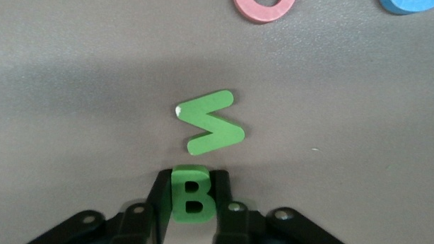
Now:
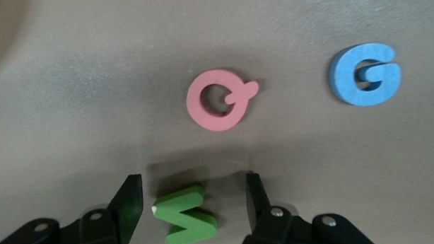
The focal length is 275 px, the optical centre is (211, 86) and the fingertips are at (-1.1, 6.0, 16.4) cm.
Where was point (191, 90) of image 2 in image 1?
out of view
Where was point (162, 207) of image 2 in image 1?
[187, 108]
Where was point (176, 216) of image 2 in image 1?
[202, 117]
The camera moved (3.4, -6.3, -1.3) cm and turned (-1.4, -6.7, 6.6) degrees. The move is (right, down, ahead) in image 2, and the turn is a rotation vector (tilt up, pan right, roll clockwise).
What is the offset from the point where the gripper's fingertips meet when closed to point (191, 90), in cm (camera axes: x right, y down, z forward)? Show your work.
In image 1: out of view, so can't triangulate
Depth ≈ 14.4 cm
Right of the camera = (x - centre x) × depth / focal length = (191 - 211) × 14.4 / 275 = -1.0 cm
Down from the camera = (y - centre y) × depth / focal length = (90 - 86) × 14.4 / 275 = 0.2 cm
Offset = (right, down, depth) - fingertips = (-1.0, 0.2, 14.4) - (-1.1, 6.0, 16.4) = (0.1, -5.8, -2.0) cm
If I closed now, would that point be between the fingertips? no
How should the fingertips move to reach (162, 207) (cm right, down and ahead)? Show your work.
In image 1: (187, 108)
Lens distortion: small
Corrected for the turn = (187, 108) rotated by (1.4, 6.7, -6.6) degrees = (221, 102)
Shift in y = 102 - 207 = -105 px
Pixels from centre = 102 - 86 = 16 px
Depth = (focal length × move down - pixels from centre × move ahead) / shift = (275 × (-6.3) - 16 × (-1.3)) / (-105) = (-1732.5 - (-20.8)) / (-105) = -1711.7 / (-105) = 16.3 cm
Right of the camera = (x - centre x) × depth / focal length = (162 - 211) × 16.3 / 275 = -2.9 cm
Down from the camera = (y - centre y) × depth / focal length = (207 - 86) × 16.3 / 275 = 7.2 cm
Offset = (right, down, depth) - fingertips = (-2.9, 7.2, 16.3) - (-1.1, 6.0, 16.4) = (-1.8, 1.2, -0.1) cm
If I closed now, would that point be between the fingertips? maybe
